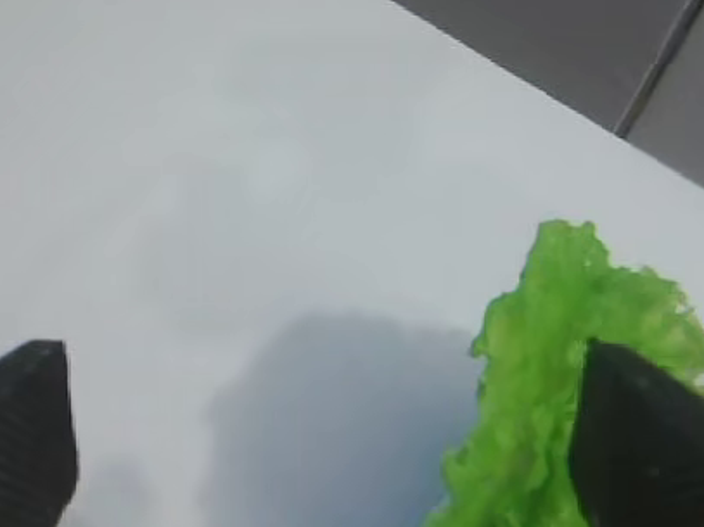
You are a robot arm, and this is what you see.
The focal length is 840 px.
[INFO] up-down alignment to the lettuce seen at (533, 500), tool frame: 6.0 cm down
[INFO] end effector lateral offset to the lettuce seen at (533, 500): 4.7 cm right
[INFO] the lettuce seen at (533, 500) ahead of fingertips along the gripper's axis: 5.2 cm
